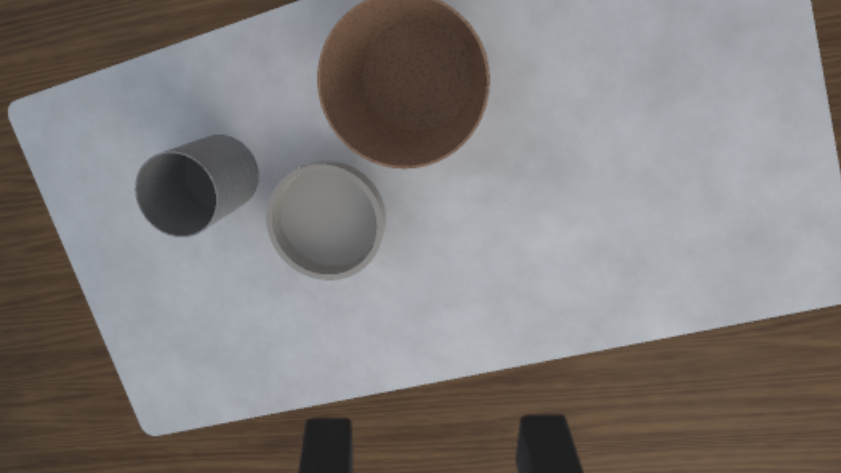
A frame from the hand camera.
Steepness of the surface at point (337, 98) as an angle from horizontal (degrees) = 82
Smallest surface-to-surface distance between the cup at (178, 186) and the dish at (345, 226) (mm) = 18
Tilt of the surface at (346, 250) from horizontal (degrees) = 0
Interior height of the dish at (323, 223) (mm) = 18
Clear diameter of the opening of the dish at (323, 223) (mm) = 86
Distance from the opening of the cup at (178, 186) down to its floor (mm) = 71
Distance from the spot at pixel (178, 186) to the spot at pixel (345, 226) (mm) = 139
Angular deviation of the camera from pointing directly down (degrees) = 20
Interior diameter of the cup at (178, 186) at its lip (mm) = 61
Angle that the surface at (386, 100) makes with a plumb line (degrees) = 90
